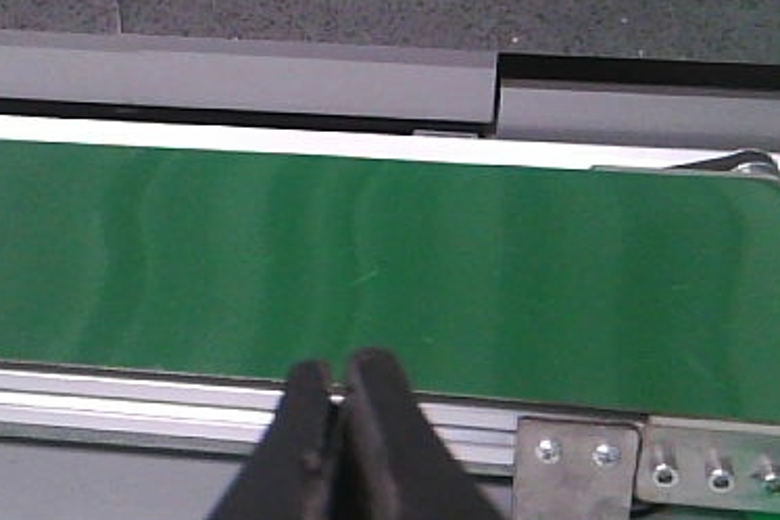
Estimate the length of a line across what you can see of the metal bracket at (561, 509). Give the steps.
Physical size ≈ 3.3 cm
Edges: (514, 506), (628, 515)
Apparent size = √((628 - 514)² + (515 - 506)²) = 114 px
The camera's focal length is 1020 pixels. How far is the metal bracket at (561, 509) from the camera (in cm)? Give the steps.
Depth = focal length × physical size / apparent size = 1020 × 3.3 / 114 = 29.5 cm
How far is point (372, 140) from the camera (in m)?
0.62
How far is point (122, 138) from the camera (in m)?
0.61
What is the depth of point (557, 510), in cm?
30.3
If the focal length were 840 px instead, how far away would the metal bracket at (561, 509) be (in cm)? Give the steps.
Depth = focal length × physical size / apparent size = 840 × 3.3 / 114 = 24.3 cm
